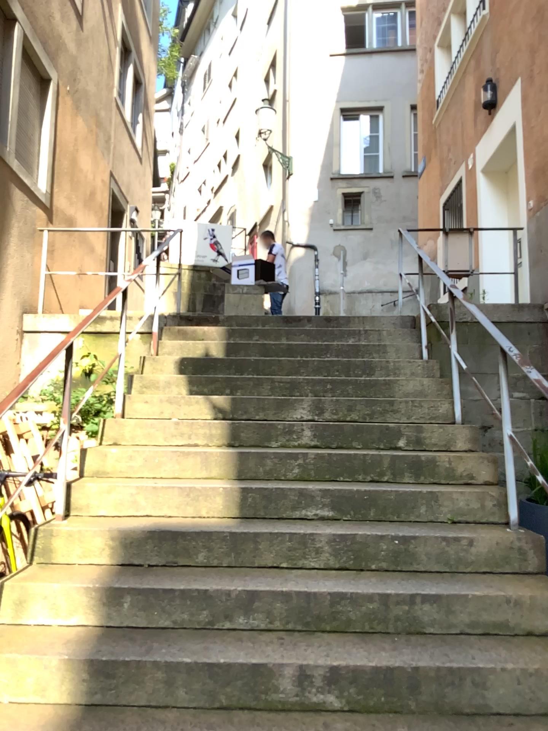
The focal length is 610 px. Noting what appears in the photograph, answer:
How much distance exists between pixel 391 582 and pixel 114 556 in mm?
1254

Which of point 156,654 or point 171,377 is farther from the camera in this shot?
point 171,377

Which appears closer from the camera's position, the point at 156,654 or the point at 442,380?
the point at 156,654

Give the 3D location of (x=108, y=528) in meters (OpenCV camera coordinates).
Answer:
(-0.81, 0.80, 2.93)

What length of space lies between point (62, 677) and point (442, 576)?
5.20 feet

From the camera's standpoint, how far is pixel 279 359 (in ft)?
16.1

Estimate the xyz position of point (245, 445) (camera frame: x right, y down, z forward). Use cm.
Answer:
(-18, 49, 361)

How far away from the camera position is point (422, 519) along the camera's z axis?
9.89 ft

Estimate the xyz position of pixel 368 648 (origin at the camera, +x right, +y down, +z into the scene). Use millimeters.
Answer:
(350, 1071, 2281)

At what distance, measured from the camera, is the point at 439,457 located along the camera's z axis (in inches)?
138

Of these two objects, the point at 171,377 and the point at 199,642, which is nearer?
the point at 199,642

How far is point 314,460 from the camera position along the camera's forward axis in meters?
3.45

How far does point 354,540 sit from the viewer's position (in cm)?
288

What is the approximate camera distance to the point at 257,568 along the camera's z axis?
2734mm

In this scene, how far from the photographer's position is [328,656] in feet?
7.22

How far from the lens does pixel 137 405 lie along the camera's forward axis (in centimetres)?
415

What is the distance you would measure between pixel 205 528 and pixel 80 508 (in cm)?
68

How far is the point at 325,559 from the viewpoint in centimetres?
278

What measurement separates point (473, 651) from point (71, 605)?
1.61m

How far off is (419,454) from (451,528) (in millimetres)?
642

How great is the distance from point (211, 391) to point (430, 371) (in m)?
1.72
